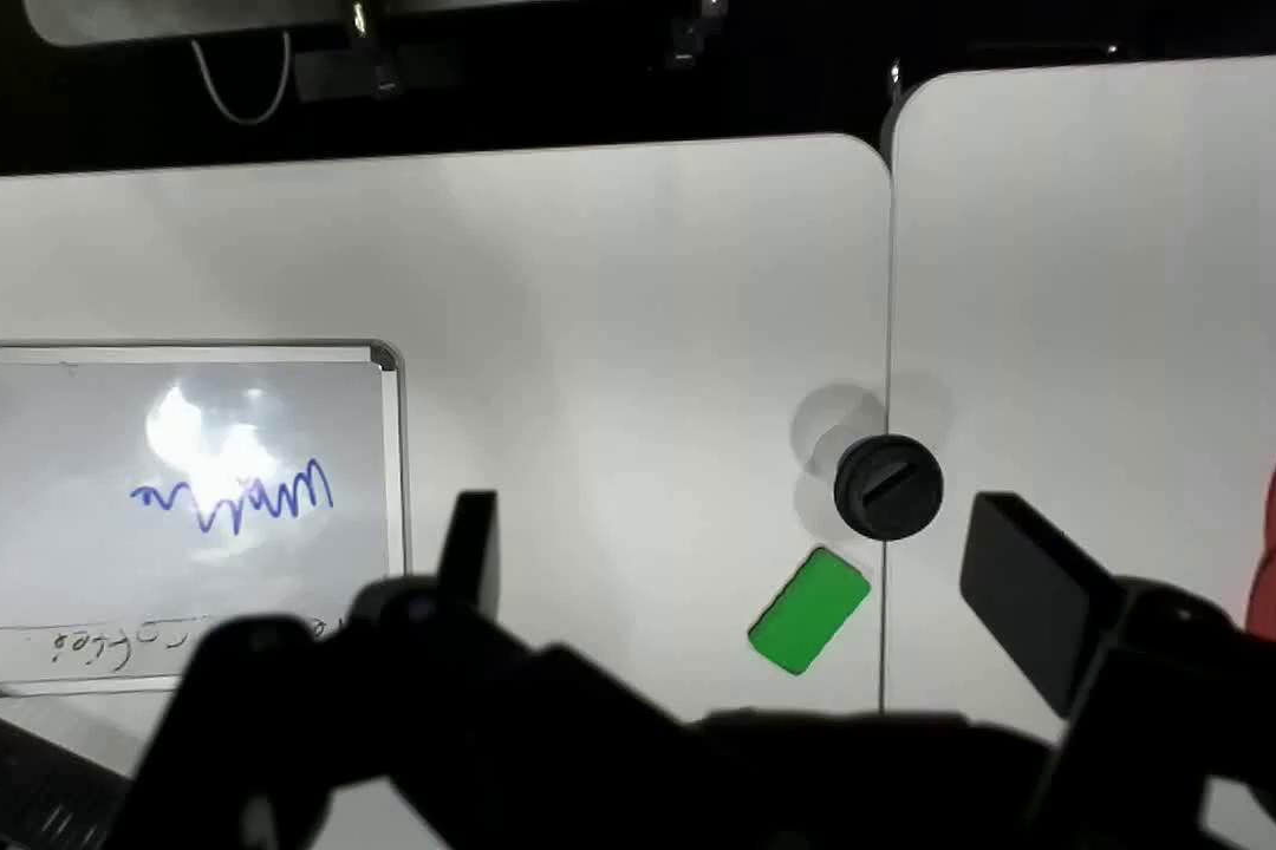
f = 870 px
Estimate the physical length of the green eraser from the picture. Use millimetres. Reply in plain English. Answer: The overall length of the green eraser works out to 105 mm.
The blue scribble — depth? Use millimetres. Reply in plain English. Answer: The blue scribble sits 683 mm from the camera.
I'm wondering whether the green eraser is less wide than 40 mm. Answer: No
